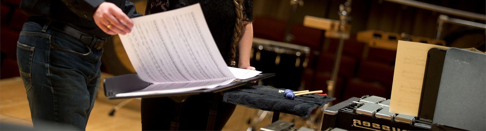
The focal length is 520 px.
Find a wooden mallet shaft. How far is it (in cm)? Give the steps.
Location: (308, 93)
Endpoints: (295, 94), (322, 90)
Size in the image = sqrt((322 - 295)**2 + (94 - 90)**2) = 27 px
Physical size ~ 10.7 cm
Depth = focal length * physical size / size in the image = 520 * 10.7 / 27 = 206.1 cm
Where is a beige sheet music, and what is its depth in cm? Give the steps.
Location: (409, 76)
Endpoints: (401, 113), (416, 43)
Size in the image = sqrt((416 - 401)**2 + (113 - 43)**2) = 72 px
Physical size ~ 23.3 cm
Depth = focal length * physical size / size in the image = 520 * 23.3 / 72 = 168.3 cm
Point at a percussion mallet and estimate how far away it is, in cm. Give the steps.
Location: (294, 95)
Endpoints: (285, 96), (322, 90)
Size in the image = sqrt((322 - 285)**2 + (96 - 90)**2) = 37 px
Physical size ~ 13.3 cm
Depth = focal length * physical size / size in the image = 520 * 13.3 / 37 = 186.9 cm
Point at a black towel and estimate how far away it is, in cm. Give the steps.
Location: (276, 100)
Endpoints: (223, 96), (335, 99)
Size in the image = sqrt((335 - 223)**2 + (99 - 96)**2) = 112 px
Physical size ~ 38.8 cm
Depth = focal length * physical size / size in the image = 520 * 38.8 / 112 = 180.1 cm
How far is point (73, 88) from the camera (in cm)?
170.4
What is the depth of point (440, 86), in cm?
155.1
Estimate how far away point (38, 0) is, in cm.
163.0
